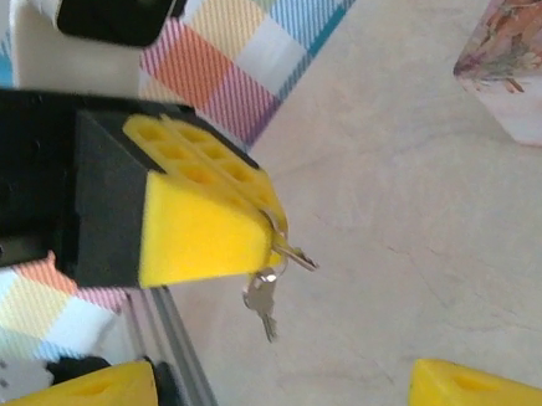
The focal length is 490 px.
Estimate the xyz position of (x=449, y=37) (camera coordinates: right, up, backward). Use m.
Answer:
(0.184, 0.170, -0.499)

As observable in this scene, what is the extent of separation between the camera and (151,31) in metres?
0.178

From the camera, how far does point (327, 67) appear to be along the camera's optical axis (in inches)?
26.18

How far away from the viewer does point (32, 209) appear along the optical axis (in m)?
0.165

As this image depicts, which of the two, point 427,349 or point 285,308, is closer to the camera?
point 427,349

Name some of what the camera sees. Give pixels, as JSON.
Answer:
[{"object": "spare key", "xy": [262, 306]}]

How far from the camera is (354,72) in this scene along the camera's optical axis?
60.4 cm

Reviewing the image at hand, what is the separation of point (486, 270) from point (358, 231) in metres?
0.138

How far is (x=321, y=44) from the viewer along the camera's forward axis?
2.555 feet

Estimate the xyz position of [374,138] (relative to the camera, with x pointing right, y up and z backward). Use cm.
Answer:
(10.9, 6.8, -51.2)

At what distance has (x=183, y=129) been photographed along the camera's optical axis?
174 millimetres

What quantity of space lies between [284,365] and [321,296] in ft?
0.238

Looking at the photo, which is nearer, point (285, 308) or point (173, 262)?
point (173, 262)

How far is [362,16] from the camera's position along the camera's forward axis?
0.661 m

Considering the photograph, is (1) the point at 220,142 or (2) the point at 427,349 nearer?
(1) the point at 220,142

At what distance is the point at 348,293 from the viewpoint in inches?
17.04

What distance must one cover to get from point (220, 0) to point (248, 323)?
0.455 meters

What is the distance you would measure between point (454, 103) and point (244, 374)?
329mm
